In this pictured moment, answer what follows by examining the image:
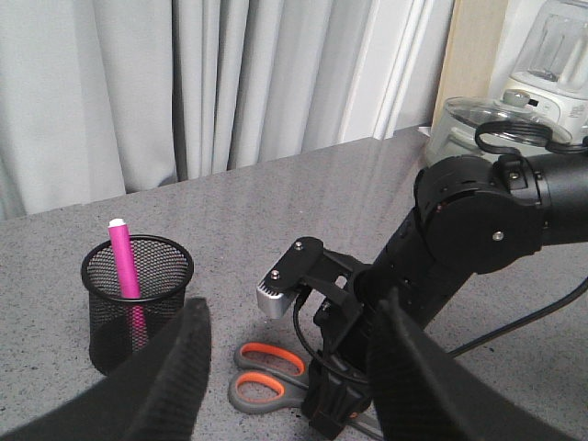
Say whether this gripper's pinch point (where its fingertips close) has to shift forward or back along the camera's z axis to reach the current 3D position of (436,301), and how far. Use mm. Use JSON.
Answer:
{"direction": "forward", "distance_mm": 182}

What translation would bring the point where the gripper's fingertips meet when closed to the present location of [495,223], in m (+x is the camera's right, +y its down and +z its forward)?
(0.115, -0.021, 0.143)

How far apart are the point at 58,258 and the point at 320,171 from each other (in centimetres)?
46.9

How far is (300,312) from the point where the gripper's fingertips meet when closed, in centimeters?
40.3

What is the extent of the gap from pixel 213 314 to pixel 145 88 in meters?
0.33

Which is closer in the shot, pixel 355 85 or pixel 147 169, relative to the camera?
pixel 147 169

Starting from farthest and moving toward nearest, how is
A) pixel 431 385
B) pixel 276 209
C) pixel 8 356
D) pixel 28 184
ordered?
pixel 276 209
pixel 28 184
pixel 8 356
pixel 431 385

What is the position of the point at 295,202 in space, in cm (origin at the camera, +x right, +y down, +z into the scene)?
(0.1, 0.1, 72.0)

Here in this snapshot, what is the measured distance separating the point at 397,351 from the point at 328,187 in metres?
0.70

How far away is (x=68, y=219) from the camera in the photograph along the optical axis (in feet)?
1.87

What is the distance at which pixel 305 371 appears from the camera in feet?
1.43

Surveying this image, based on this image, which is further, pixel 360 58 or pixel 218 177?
pixel 360 58

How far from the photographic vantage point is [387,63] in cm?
95.7

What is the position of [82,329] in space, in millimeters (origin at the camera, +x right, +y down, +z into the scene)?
(-201, 120, 433)

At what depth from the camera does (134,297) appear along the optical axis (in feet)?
1.21

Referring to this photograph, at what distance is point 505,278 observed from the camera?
0.65 metres

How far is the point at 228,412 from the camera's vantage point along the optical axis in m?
0.39

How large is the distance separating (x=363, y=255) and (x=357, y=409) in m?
0.31

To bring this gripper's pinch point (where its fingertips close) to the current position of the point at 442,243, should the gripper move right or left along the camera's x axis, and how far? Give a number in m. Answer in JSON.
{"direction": "right", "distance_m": 0.089}

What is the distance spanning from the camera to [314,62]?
80.3cm

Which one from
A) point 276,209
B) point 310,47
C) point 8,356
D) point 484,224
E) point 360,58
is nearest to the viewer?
point 484,224

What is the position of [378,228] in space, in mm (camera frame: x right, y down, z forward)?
(131, 40, 701)

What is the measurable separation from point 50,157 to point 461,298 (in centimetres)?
54.1

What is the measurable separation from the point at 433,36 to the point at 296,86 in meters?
0.41

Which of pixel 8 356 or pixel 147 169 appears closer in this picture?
pixel 8 356

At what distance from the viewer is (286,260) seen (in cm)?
36.2

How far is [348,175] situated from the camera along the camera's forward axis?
0.85 meters
